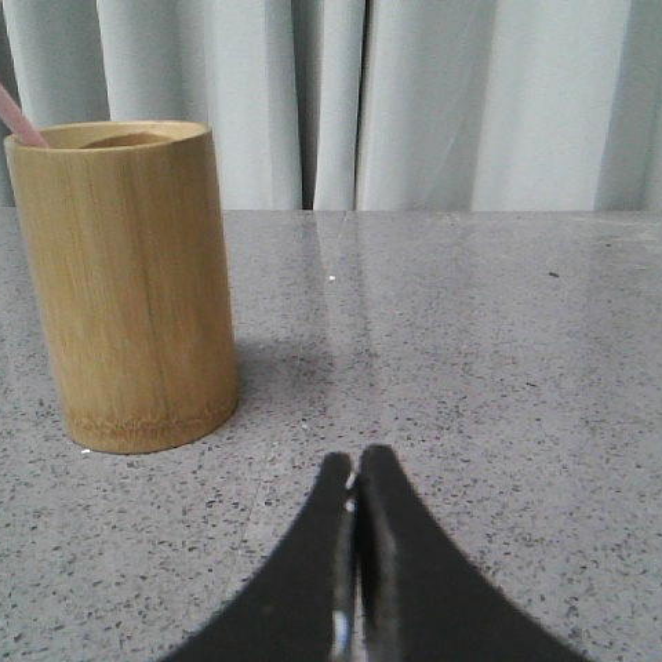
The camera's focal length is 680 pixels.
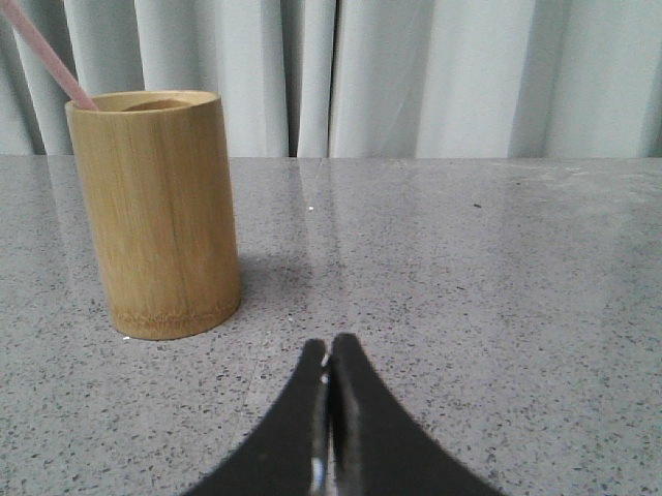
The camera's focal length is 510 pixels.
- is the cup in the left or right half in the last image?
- left
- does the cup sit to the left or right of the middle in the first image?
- left
